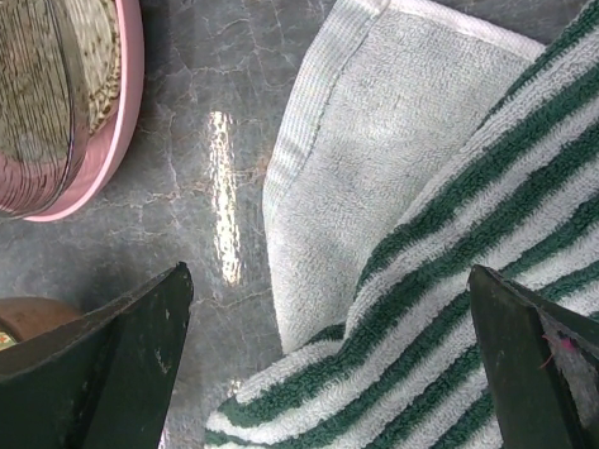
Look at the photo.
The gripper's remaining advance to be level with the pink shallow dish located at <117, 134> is 9.6 centimeters.
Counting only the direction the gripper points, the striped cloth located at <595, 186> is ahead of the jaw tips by 2.3 centimeters.
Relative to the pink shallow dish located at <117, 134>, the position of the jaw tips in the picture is lower.
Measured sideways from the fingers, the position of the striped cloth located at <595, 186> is 8.2 centimeters to the right.
